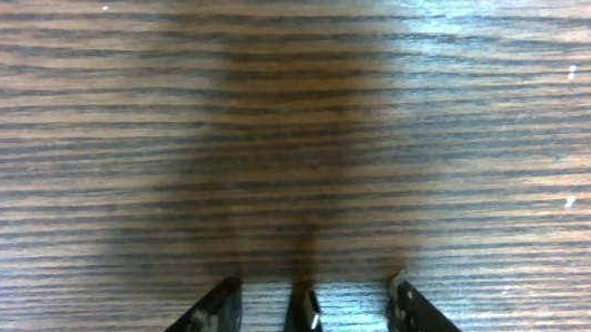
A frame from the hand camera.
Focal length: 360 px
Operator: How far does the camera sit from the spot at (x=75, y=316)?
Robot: about 10.3 cm
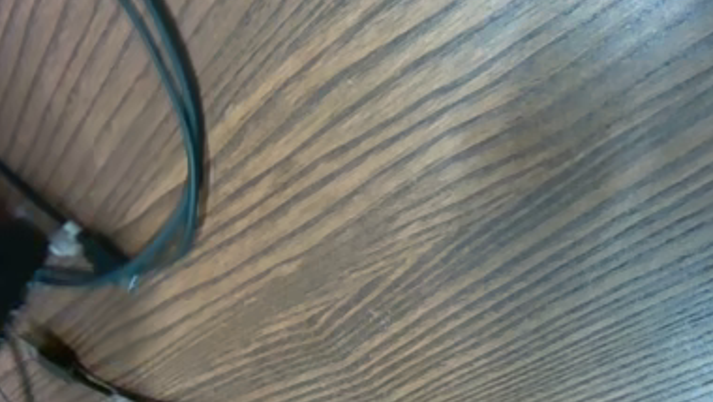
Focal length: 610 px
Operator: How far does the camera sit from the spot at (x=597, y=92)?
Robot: about 14.3 cm
